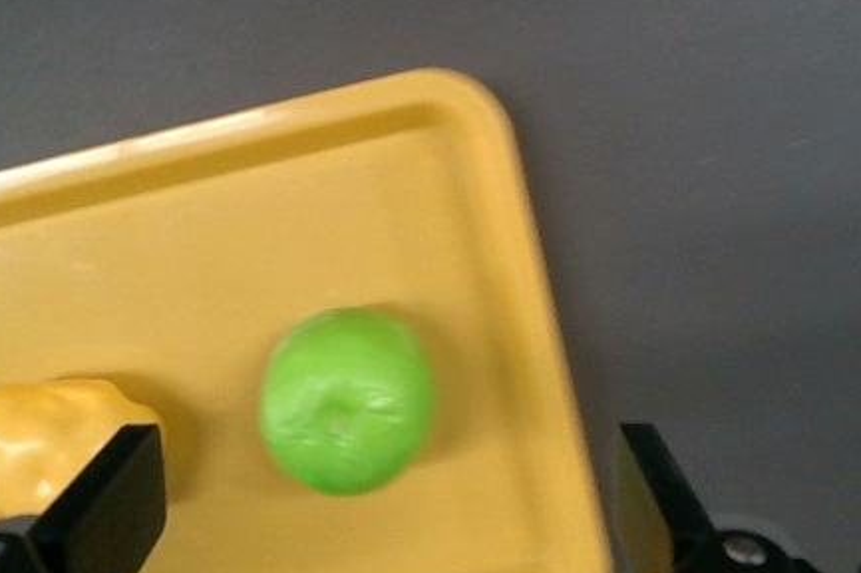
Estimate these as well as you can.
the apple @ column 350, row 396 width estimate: 67 mm
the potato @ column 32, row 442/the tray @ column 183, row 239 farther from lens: the tray
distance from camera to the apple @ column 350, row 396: 295 mm
